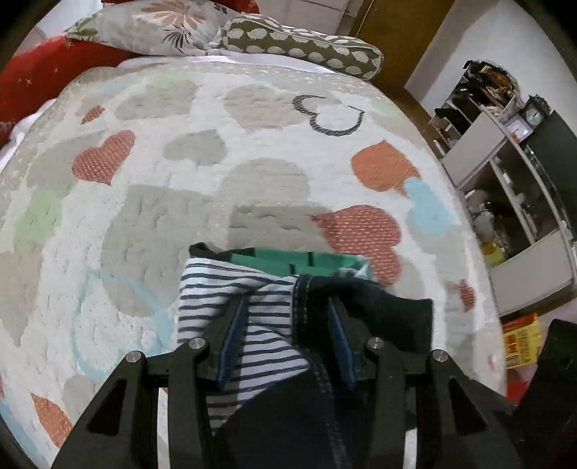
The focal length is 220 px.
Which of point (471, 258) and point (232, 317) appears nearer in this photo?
point (232, 317)

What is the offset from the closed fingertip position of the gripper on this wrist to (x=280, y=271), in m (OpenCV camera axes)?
(-0.004, -0.015, 0.021)

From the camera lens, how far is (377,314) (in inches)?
4.22

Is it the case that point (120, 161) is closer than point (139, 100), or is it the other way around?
point (120, 161)

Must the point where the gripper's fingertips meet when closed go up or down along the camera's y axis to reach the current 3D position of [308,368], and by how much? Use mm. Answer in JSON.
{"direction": "down", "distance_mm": 26}

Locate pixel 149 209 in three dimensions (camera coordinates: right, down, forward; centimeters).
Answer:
(-11.8, -2.9, 16.4)

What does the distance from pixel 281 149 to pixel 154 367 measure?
228mm

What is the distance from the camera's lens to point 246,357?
0.304ft

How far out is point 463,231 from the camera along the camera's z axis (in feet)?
0.827

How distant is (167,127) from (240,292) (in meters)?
0.224

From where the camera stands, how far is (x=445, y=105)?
52.02 inches

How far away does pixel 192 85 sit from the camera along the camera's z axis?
0.258 meters

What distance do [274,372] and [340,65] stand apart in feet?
1.994

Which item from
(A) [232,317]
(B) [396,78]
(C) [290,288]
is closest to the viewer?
(A) [232,317]

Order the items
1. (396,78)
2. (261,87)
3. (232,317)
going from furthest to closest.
1. (396,78)
2. (261,87)
3. (232,317)

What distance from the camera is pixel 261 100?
26.9cm

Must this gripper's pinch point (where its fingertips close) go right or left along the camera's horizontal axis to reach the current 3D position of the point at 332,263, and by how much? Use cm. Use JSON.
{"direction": "right", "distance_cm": 3.6}

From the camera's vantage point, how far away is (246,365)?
9.0cm

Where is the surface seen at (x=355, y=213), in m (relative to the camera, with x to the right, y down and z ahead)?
(0.068, -0.029, 0.210)

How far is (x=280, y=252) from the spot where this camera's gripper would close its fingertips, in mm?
48

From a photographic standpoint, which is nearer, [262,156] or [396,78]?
[262,156]

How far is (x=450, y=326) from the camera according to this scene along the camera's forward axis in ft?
0.586

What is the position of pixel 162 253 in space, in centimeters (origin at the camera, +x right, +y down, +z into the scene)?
(-9.5, 0.8, 15.1)

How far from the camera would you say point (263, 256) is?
6.36 inches

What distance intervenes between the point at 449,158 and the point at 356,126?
1.469 m

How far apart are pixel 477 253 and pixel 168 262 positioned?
408mm

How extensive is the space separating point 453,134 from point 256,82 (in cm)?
202.2
